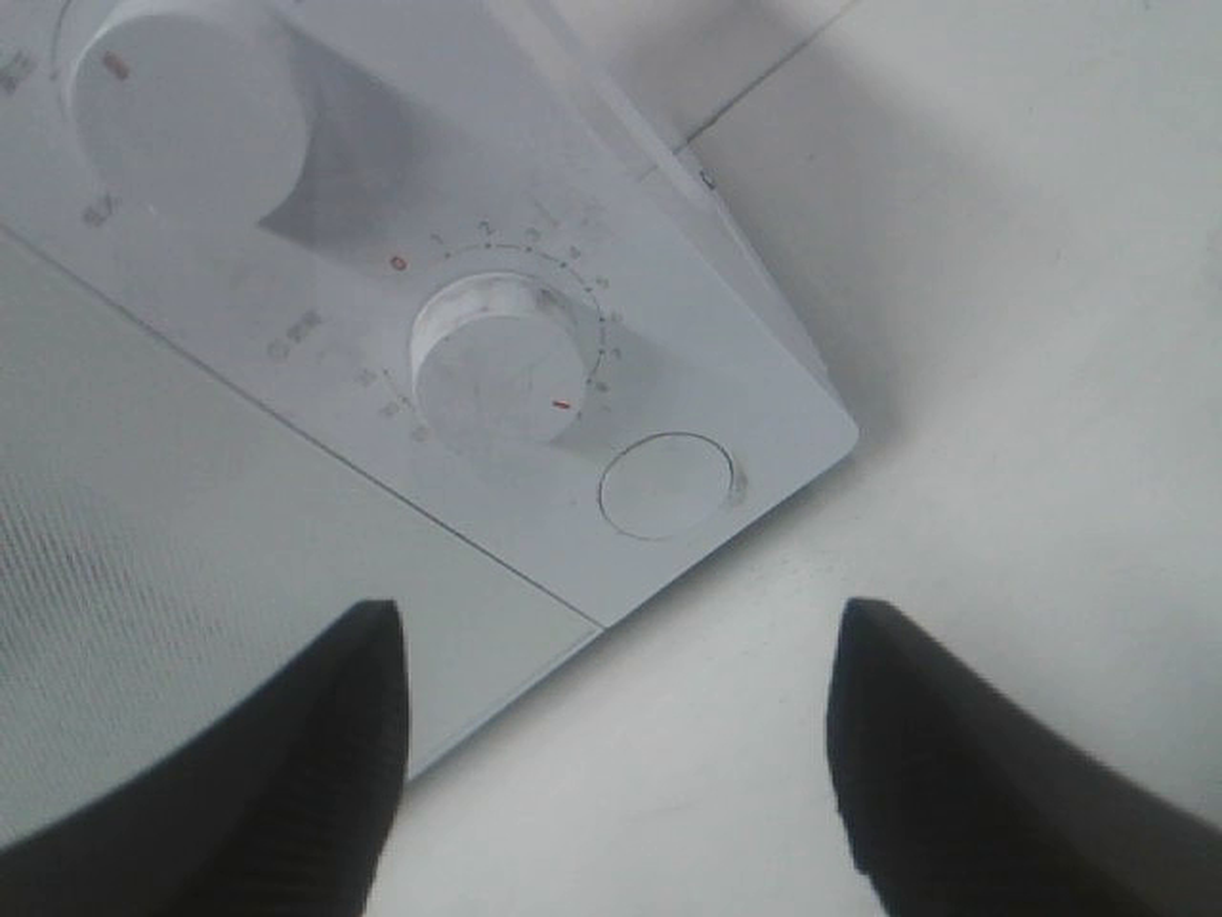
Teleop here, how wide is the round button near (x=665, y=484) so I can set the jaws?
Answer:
3.5 cm
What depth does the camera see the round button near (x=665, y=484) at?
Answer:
24.3 cm
